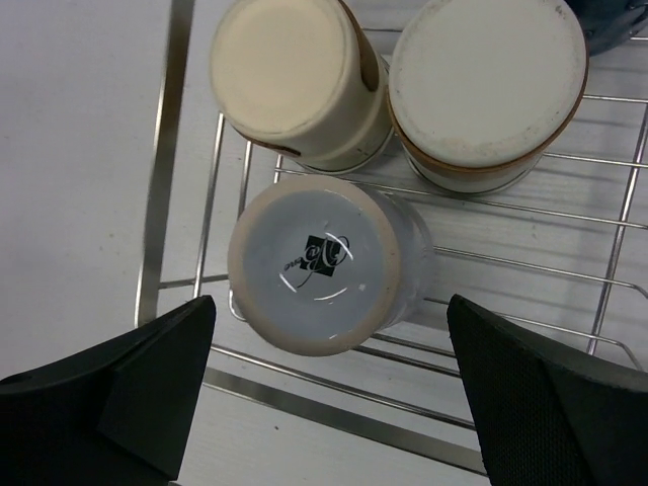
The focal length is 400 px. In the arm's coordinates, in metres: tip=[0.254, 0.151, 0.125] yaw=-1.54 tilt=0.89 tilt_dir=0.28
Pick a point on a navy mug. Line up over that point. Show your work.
Navy mug: at (609, 20)
Spot straight below the gripper: (328, 297)
Gap right in the image ≈ 0.105 m
Gap up in the image ≈ 0.111 m
Image right, in the arm's axes = (cos(yaw), sin(yaw)) = (cos(-1.54), sin(-1.54)) = (0.031, -1.000)
Image up, in the arm's axes = (-sin(yaw), cos(yaw)) = (1.000, 0.031)
Move = gap right * image right + gap up * image up = 0.105 * (0.031, -1.000) + 0.111 * (1.000, 0.031) = (0.114, -0.102) m
Target = tip + move = (0.254, 0.151) + (0.114, -0.102) = (0.368, 0.049) m
Length of the move = sqrt(0.114^2 + (-0.102)^2) = 0.153 m
Lined up to begin with (within 0.02 m)? 0.153 >= 0.02, so no
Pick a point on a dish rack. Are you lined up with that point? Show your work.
Dish rack: at (487, 237)
Spot straight below the gripper: (328, 297)
Gap right in the image ≈ 0.064 m
Gap up in the image ≈ 0.022 m
Image right, in the arm's axes = (cos(yaw), sin(yaw)) = (cos(-1.54), sin(-1.54)) = (0.031, -1.000)
Image up, in the arm's axes = (-sin(yaw), cos(yaw)) = (1.000, 0.031)
Move = gap right * image right + gap up * image up = 0.064 * (0.031, -1.000) + 0.022 * (1.000, 0.031) = (0.024, -0.063) m
Target = tip + move = (0.254, 0.151) + (0.024, -0.063) = (0.278, 0.088) m
Length of the move = sqrt(0.024^2 + (-0.063)^2) = 0.067 m
Lined up (within 0.02 m)? 0.067 >= 0.02, so no
